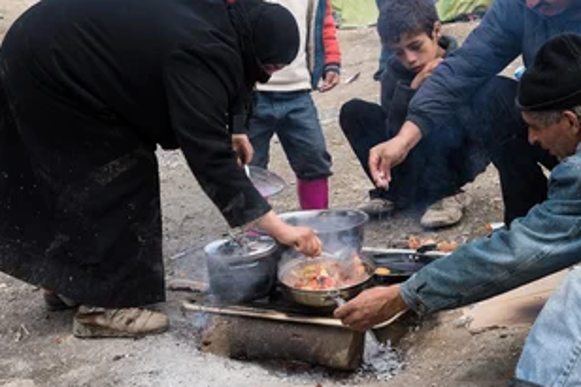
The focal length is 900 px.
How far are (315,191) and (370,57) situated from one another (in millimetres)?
4173

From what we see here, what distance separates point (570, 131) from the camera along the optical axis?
2504 millimetres

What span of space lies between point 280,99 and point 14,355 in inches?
65.7

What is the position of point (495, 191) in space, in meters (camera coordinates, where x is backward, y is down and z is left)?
(-5.15, -0.01, -1.18)

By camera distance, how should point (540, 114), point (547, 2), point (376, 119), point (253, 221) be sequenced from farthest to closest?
point (376, 119), point (547, 2), point (253, 221), point (540, 114)

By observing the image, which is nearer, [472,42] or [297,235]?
[297,235]

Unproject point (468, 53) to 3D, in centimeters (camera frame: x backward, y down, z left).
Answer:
(-411, -64, -82)

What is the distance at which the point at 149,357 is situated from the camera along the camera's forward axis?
135 inches

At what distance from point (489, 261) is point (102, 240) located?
1.61 m

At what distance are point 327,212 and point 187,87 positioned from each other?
1.11 metres

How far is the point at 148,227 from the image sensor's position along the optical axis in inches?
139

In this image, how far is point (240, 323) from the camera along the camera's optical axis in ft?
11.2

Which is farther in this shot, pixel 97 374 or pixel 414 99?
pixel 414 99

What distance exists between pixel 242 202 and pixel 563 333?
1.14m

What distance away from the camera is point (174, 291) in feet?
13.2

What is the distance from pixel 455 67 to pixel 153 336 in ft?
5.93

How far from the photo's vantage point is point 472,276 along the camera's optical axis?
250 cm

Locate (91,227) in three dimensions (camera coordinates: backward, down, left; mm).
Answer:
(-3455, 128, 755)

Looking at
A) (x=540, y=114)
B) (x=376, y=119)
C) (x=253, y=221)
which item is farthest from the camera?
(x=376, y=119)

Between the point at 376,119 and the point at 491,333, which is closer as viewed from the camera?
the point at 491,333

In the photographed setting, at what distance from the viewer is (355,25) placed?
9955mm

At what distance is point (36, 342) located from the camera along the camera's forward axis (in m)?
3.67

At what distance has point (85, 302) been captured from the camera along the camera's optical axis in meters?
3.55
